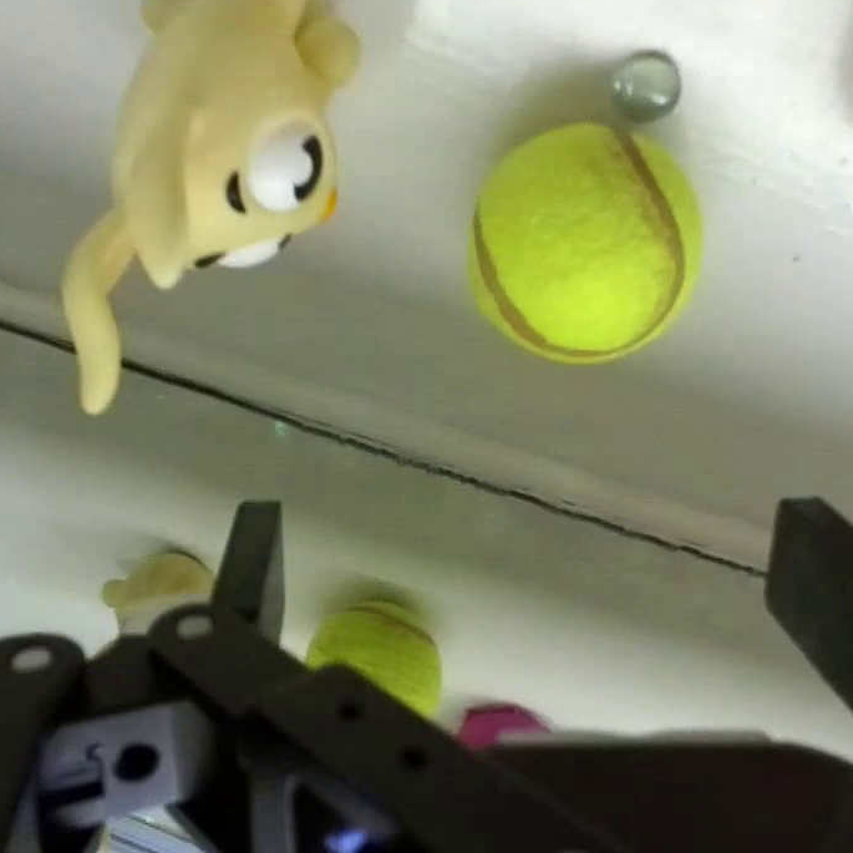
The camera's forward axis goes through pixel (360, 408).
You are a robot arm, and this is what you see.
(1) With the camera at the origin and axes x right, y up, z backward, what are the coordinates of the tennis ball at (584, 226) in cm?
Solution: (5.5, 4.5, -22.2)
